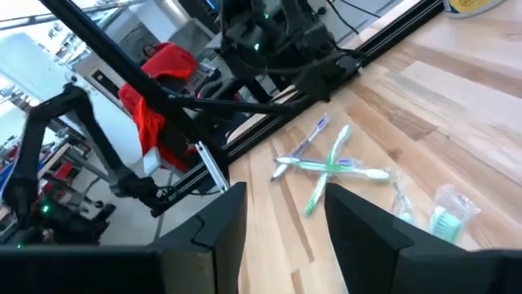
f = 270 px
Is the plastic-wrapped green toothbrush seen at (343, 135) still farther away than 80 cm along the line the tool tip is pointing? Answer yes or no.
no
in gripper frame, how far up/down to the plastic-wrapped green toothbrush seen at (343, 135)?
10.1 cm down
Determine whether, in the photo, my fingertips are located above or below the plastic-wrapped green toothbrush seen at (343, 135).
below
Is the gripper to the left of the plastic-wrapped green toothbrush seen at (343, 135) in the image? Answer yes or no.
yes
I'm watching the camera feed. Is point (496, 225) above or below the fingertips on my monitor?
below
